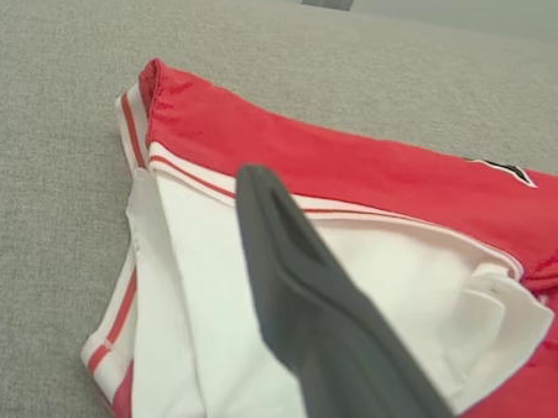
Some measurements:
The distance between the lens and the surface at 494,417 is 24.2 cm.
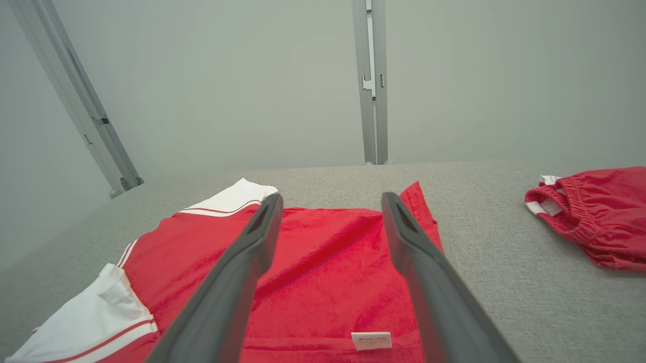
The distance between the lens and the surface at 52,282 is 33.4 cm.
